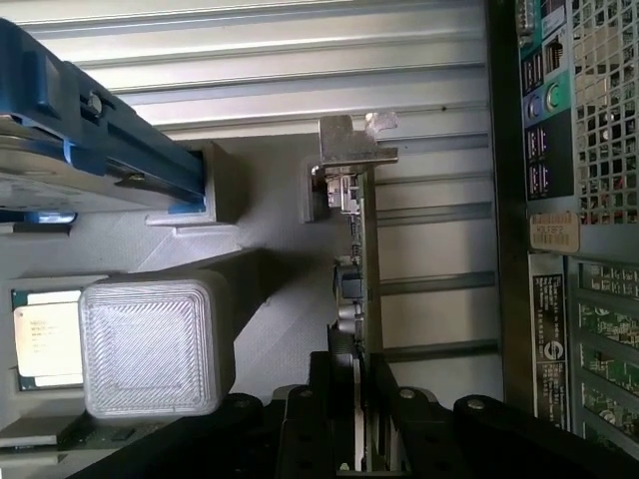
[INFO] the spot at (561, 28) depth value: 17 cm.
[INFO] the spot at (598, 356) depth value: 20 cm.
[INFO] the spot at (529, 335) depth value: 21 cm.
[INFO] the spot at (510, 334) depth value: 21 cm.
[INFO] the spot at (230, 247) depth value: 22 cm.
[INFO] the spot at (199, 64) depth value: 22 cm.
